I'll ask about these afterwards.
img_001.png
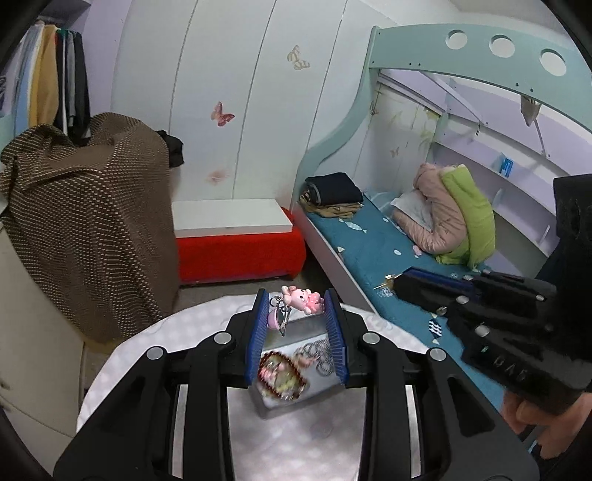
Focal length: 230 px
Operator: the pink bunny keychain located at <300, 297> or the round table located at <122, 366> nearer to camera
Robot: The pink bunny keychain.
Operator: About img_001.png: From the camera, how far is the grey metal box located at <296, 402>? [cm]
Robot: 17.4 cm.
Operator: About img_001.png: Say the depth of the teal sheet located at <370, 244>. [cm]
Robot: 111.9 cm.
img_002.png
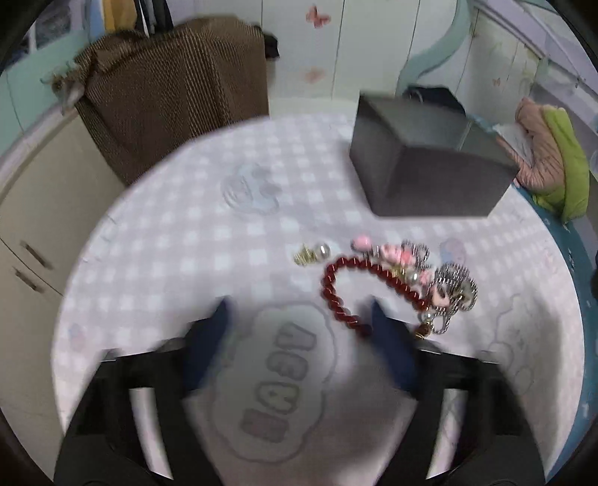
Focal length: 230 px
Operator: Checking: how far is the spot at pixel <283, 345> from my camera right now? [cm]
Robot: 11.5 cm.
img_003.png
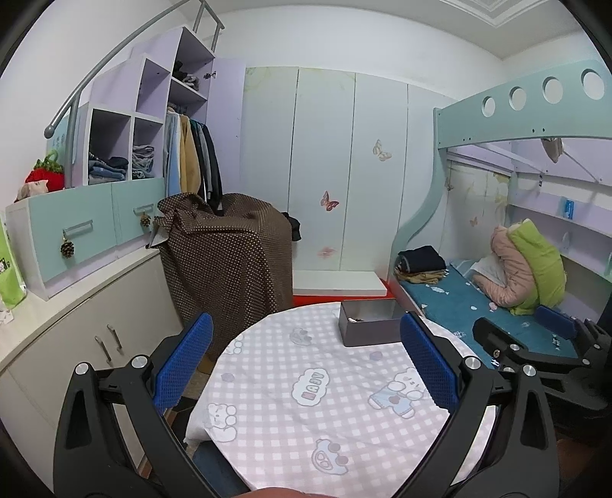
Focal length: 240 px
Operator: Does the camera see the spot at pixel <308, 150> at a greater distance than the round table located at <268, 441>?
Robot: Yes.
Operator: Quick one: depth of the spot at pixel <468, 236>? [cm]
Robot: 161.1 cm.
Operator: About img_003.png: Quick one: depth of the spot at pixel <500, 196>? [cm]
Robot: 150.3 cm.
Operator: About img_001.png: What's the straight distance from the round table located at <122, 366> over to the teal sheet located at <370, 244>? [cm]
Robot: 111.2 cm.
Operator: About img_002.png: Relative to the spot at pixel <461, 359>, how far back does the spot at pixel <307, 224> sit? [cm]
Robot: 10.2 cm.
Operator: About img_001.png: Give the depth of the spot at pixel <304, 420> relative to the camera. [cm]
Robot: 20.8 cm.
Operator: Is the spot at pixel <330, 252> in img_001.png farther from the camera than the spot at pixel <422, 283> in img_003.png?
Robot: No.
